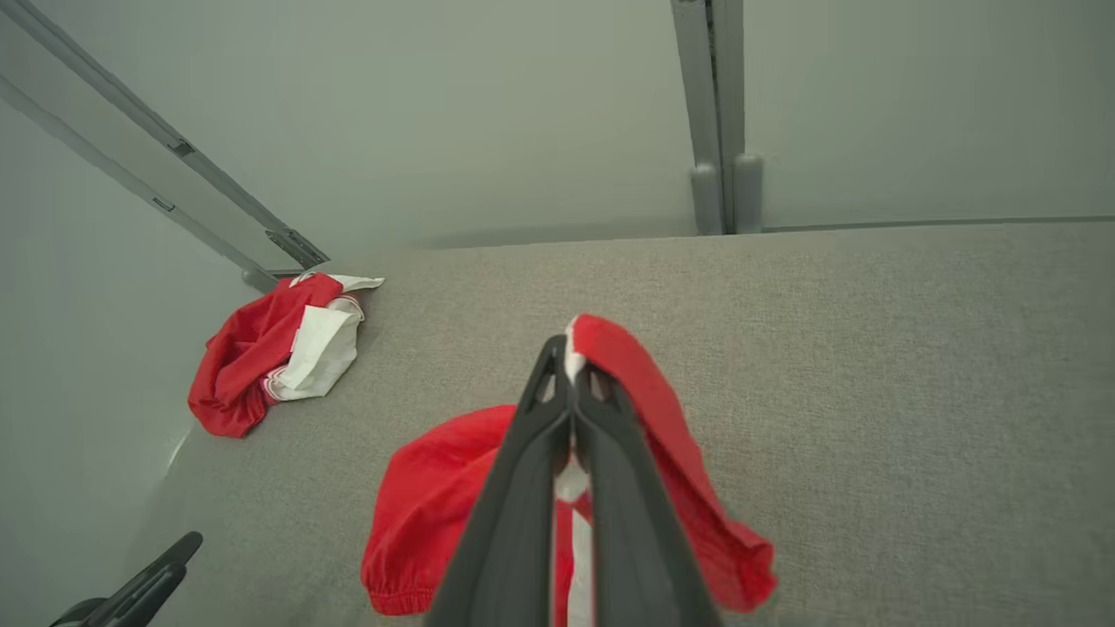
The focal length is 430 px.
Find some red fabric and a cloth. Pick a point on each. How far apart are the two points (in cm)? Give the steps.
Red fabric: at (249, 345), depth ≈ 43.6 cm
Cloth: at (303, 319), depth ≈ 40.7 cm
Gap in the image plane ≈ 8.0 cm
Depth gap = 43.6 - 40.7 = 2.9 cm
Total distance = sqrt(gap in the image plane^2 + depth gap^2) = sqrt(8.0^2 + 2.9^2) = 8.5 cm
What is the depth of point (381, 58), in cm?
54.5
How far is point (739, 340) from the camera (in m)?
0.310
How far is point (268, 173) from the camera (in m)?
0.779
